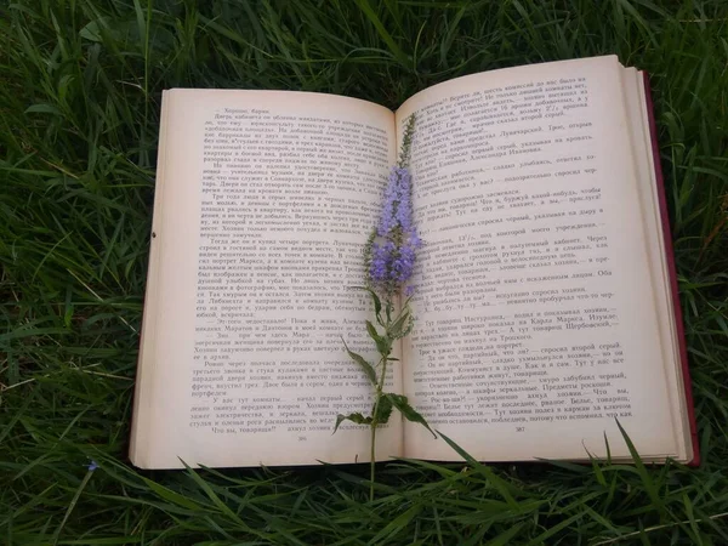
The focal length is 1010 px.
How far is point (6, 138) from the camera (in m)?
0.534
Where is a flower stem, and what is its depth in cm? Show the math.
Position in the image: (375, 422)
Edge pixels: (369, 501), (387, 322)
Apparent span = √((387 - 369)² + (501 - 322)²) = 180 px
True span ≈ 8.7 cm
Distance from the camera = focal length × true span / apparent span = 1010 × 8.7 / 180 = 48.8 cm
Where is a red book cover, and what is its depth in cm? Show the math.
Position in the image: (672, 273)
Edge pixels: (643, 73), (698, 462)
Apparent span = √((698 - 643)² + (462 - 73)²) = 393 px
True span ≈ 18.9 cm
Distance from the camera = focal length × true span / apparent span = 1010 × 18.9 / 393 = 48.6 cm
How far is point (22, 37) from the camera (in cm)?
54.5
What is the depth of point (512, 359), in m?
0.491
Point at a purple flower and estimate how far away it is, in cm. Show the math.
Position in the image: (394, 234)
Edge pixels: (390, 290), (402, 168)
Apparent span = √((402 - 390)² + (290 - 168)²) = 123 px
True span ≈ 6.3 cm
Distance from the camera = focal length × true span / apparent span = 1010 × 6.3 / 123 = 51.7 cm
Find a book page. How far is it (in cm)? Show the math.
Position in the image: (535, 272)
Edge pixels: (517, 68), (550, 458)
Apparent span = √((550 - 517)² + (458 - 68)²) = 391 px
True span ≈ 19.3 cm
Distance from the camera = focal length × true span / apparent span = 1010 × 19.3 / 391 = 49.9 cm
